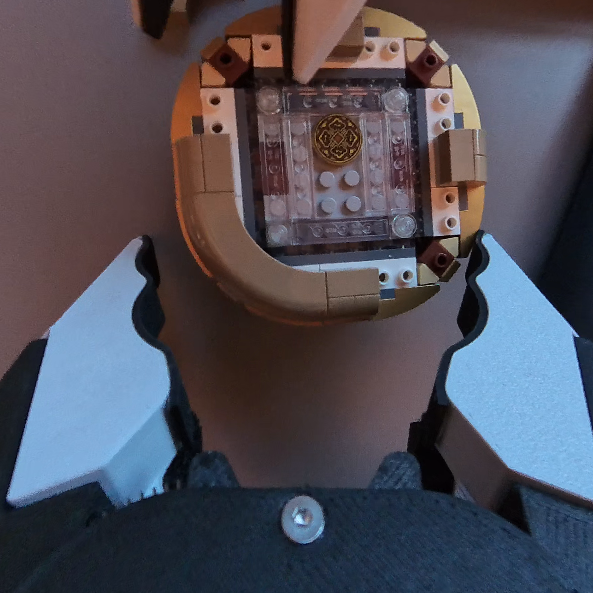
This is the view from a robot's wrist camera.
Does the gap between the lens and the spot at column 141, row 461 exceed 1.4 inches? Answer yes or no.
Yes.
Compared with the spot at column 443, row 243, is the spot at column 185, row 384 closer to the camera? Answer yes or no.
No.
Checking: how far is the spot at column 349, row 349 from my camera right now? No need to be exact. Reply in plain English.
Somewhere near 7 inches.
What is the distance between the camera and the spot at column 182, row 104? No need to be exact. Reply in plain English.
Roughly 4 inches from the viewpoint.
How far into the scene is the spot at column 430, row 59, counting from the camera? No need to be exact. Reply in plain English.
Roughly 4 inches from the viewpoint.
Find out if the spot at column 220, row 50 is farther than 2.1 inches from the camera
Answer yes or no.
Yes.
